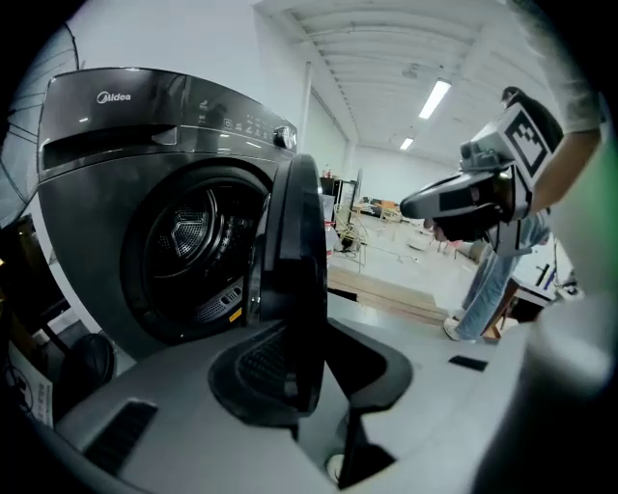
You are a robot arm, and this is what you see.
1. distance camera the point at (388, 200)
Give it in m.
About 5.273m.
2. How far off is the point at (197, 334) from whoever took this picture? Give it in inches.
About 11.6in.
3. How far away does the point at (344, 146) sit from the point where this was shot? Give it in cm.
About 430.3cm.
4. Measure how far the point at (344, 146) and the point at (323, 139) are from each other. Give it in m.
About 2.165m.
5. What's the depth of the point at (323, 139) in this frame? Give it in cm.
About 269.3cm.
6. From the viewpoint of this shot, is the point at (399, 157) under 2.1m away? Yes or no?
No.
